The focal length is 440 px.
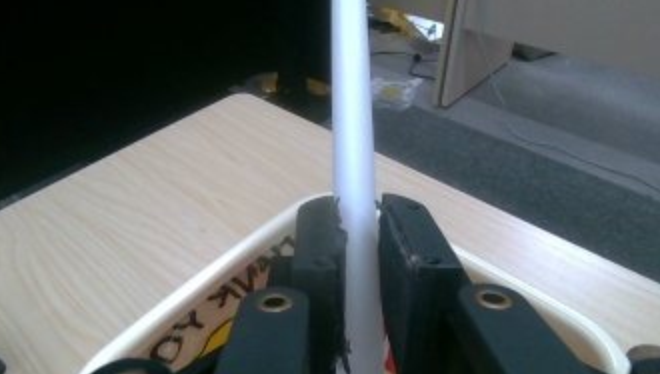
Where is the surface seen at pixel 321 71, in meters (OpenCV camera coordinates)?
(-0.034, -0.417, 1.580)

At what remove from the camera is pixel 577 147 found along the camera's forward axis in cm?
152.1

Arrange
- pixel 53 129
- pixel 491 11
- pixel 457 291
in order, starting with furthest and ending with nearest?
pixel 491 11 → pixel 53 129 → pixel 457 291

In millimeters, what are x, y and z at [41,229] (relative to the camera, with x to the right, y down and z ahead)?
(-282, 41, 412)

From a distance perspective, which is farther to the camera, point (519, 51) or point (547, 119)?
point (519, 51)

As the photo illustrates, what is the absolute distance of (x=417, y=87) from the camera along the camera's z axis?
1.848m

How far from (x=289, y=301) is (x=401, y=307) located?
0.022m

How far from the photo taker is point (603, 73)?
6.230 ft

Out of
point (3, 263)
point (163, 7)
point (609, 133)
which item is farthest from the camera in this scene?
point (609, 133)

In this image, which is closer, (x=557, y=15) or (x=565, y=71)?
(x=557, y=15)

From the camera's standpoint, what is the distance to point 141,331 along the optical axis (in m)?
0.170

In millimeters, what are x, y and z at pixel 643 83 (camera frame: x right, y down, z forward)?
(1291, -429, 1835)

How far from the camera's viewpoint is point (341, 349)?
8.2 cm

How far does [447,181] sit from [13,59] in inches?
45.72

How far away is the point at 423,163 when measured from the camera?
147.8 centimetres

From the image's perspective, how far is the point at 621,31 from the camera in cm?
123.0

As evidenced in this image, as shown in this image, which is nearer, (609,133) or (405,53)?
(609,133)

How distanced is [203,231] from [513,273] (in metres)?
0.278

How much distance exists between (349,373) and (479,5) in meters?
1.592

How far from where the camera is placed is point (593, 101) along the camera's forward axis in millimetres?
1741

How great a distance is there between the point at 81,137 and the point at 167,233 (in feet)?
2.145

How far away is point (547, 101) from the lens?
1748 mm

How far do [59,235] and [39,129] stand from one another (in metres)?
0.564
